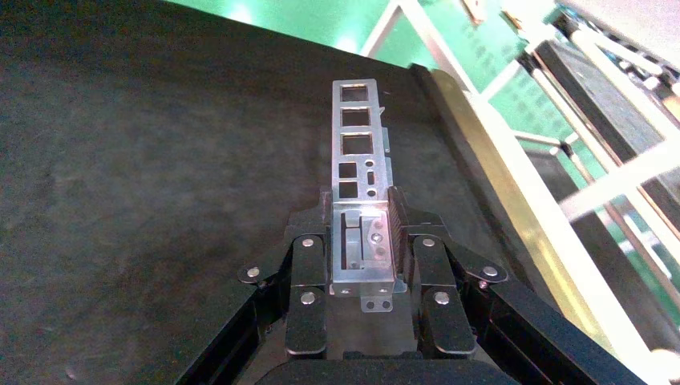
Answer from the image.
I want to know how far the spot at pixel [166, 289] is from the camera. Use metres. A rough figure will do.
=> Looking through the camera, the spot at pixel [166, 289] is about 0.15 m away.
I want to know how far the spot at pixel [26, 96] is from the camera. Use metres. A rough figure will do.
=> The spot at pixel [26, 96] is at a depth of 0.16 m.
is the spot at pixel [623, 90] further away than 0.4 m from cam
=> Yes.
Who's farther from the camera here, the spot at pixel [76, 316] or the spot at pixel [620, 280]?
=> From the camera's viewpoint, the farther of the spot at pixel [76, 316] and the spot at pixel [620, 280] is the spot at pixel [620, 280].
